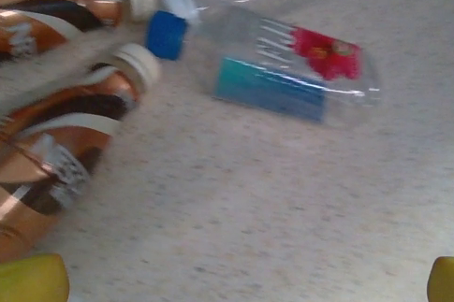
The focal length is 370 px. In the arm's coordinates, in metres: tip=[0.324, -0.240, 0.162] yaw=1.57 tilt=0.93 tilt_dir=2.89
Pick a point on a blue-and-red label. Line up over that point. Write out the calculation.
Blue-and-red label: pixel (288, 73)
Spot straight below the gripper: (174, 291)
Offset right in the picture ≈ 0.056 m
Offset up in the picture ≈ 0.131 m
Picture right, in the arm's axes = (cos(yaw), sin(yaw)) = (cos(1.57), sin(1.57)) = (0.001, 1.000)
Picture up, in the arm's axes = (-sin(yaw), cos(yaw)) = (-1.000, 0.001)
Move = offset right · picture right + offset up · picture up = 0.056 · (0.001, 1.000) + 0.131 · (-1.000, 0.001) = (-0.131, 0.056) m
Goal = tip + move = (0.324, -0.240) + (-0.131, 0.056) = (0.193, -0.184) m
Length of the move = √((-0.131)² + 0.056²) = 0.142 m
Lined up before moving (within 0.02 m)? 0.142 ≥ 0.02, so no
